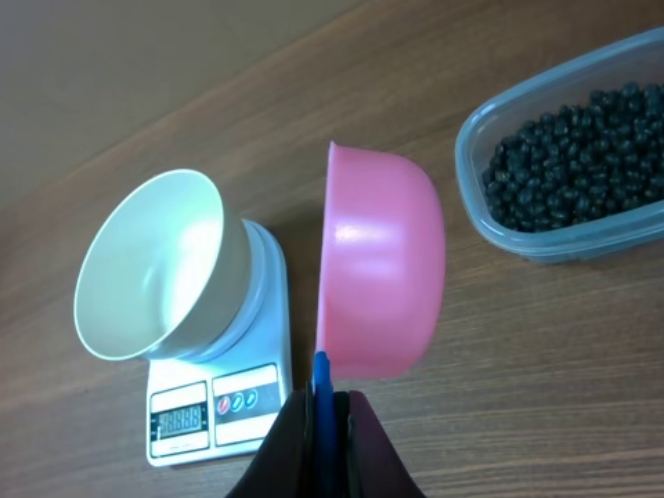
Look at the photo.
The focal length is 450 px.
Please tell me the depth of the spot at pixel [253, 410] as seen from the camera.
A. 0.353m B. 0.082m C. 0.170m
A
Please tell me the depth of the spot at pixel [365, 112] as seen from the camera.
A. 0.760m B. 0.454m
B
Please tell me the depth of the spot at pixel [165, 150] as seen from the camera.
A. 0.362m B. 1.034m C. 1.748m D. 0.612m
D
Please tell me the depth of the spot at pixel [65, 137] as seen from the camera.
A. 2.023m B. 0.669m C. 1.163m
B
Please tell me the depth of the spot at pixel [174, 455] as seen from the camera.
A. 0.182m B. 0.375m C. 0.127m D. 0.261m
B
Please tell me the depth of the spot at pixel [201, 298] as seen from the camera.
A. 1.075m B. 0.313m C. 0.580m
B
